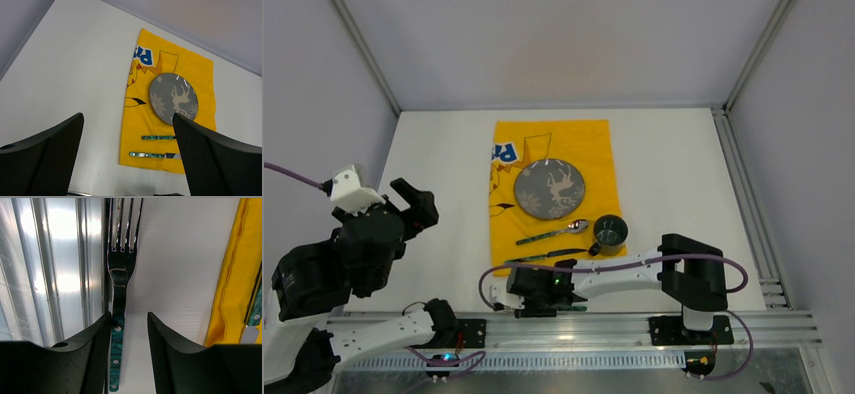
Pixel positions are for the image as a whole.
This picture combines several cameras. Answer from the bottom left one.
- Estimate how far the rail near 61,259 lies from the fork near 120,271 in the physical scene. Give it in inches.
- 1.9 in
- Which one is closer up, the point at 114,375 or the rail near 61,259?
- The rail near 61,259
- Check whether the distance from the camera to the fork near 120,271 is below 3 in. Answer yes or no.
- No
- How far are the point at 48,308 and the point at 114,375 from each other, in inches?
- 4.2 in
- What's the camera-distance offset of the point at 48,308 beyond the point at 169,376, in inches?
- 3.2 in
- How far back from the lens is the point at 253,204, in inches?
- 4.6 in
